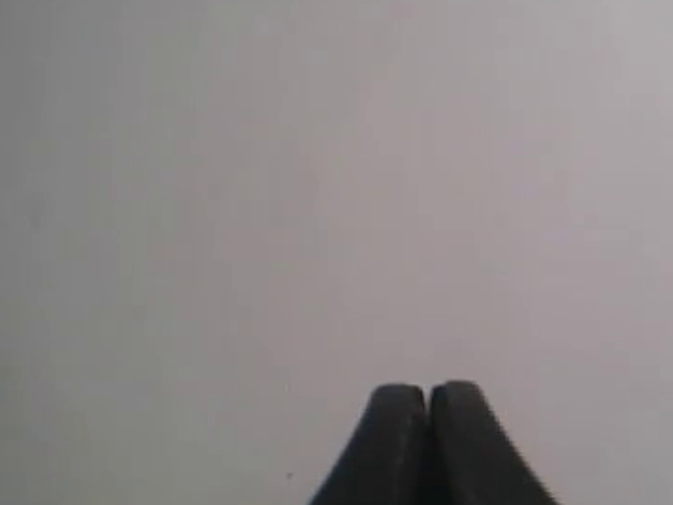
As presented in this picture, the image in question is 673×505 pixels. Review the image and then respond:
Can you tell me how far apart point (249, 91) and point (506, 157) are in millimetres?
143

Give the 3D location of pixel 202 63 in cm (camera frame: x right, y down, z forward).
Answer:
(-7.2, -10.3, 50.8)

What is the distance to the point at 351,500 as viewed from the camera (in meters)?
0.089

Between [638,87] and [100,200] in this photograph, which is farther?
[100,200]

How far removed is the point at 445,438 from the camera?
0.329 feet

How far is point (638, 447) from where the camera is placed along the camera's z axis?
490 mm

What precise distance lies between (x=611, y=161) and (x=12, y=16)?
1.097 feet

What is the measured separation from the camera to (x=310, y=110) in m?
0.503

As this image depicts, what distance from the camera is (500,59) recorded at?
19.24 inches

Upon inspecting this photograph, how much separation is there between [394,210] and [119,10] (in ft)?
0.607

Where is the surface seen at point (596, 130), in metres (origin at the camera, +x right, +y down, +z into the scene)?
(0.139, -0.065, 0.485)

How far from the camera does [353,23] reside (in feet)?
1.631

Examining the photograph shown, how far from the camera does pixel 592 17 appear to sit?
1.579ft

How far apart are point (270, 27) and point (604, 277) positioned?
0.738 ft

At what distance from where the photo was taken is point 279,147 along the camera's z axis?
19.92 inches

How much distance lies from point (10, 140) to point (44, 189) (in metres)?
0.033

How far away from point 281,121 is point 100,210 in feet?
0.360

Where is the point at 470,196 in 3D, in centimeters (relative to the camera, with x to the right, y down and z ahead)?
(7.2, -3.0, 49.5)

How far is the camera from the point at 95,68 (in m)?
0.516
